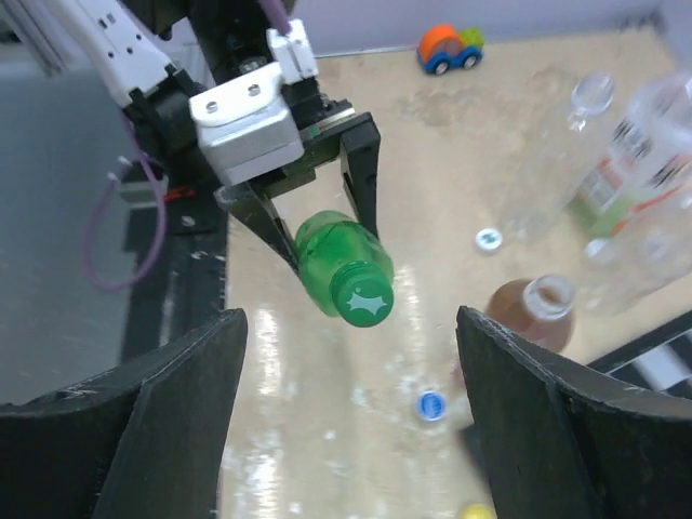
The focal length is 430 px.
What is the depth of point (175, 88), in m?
0.451
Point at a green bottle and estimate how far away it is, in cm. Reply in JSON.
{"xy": [344, 265], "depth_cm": 22.7}
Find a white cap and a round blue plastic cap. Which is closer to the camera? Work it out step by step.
White cap: pixel (489, 238), depth ≈ 50.8 cm
Round blue plastic cap: pixel (430, 406), depth ≈ 41.3 cm
Depths: 41.3 < 50.8
Answer: round blue plastic cap
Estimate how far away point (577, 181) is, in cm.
42.6
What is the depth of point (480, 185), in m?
0.558
